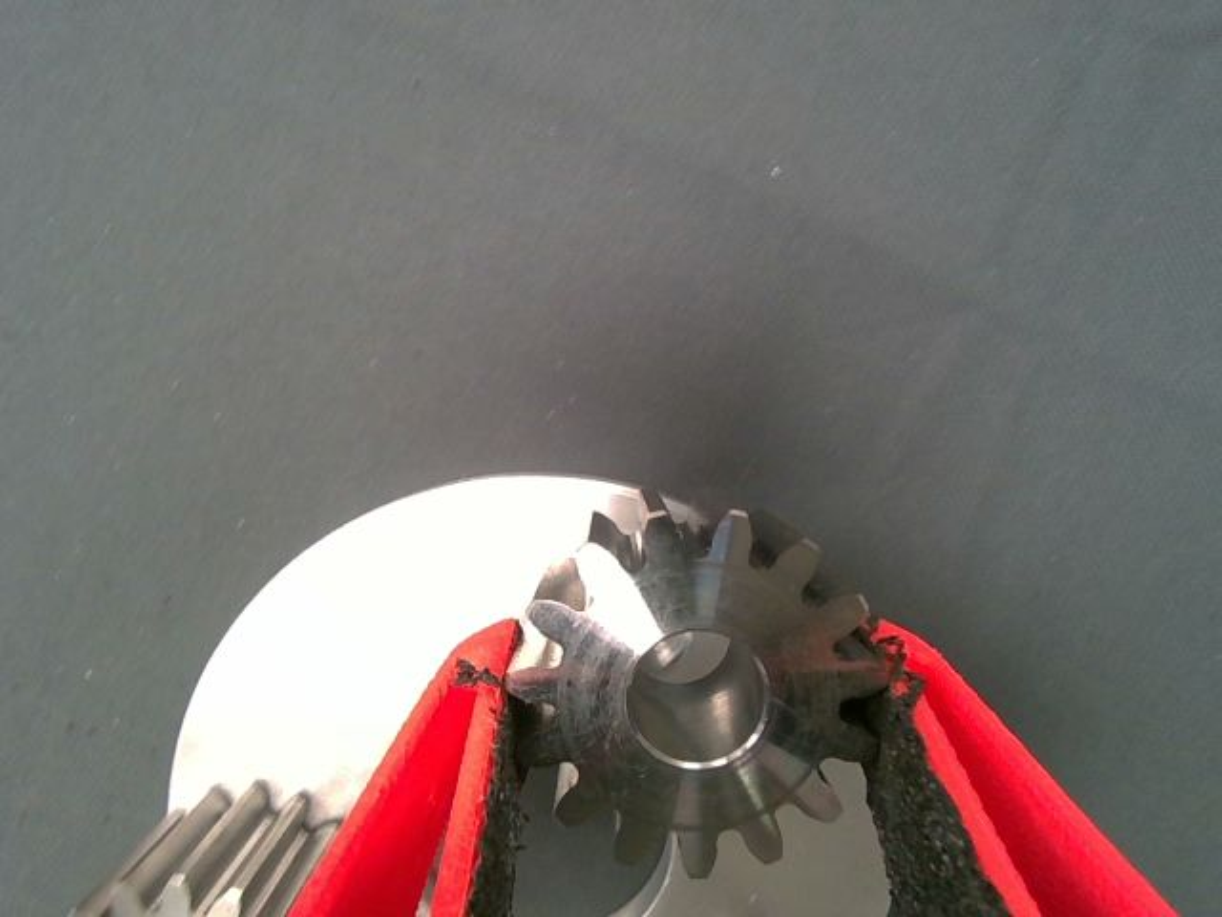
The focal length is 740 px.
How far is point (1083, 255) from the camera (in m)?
0.135
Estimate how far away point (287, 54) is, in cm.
12.5
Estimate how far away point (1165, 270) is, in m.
0.135
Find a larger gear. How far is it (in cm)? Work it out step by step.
Position in the image: (694, 698)
Opposite edges: (662, 851), (735, 510)
Size in the image = √((735 - 662)² + (851 - 510)²) = 349 px
Real size ≈ 3.9 cm
Depth = focal length · real size / size in the image = 740 · 3.9 / 349 = 8.3 cm
